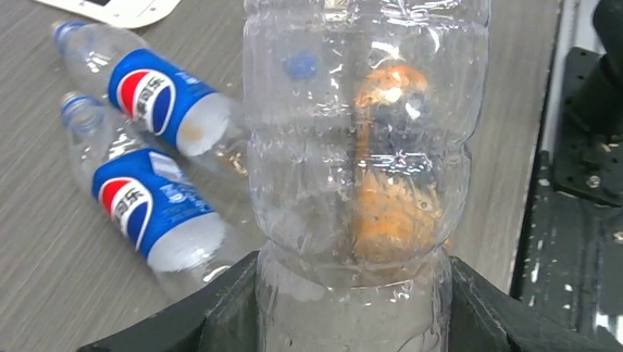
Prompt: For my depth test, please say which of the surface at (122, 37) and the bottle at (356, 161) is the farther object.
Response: surface at (122, 37)

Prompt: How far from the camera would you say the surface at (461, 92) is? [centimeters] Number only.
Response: 11

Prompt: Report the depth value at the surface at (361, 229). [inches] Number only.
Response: 4

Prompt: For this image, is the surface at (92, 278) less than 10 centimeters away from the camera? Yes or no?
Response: No.

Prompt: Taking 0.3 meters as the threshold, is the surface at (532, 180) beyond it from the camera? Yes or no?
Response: Yes.

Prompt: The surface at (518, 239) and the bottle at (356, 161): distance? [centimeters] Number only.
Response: 33

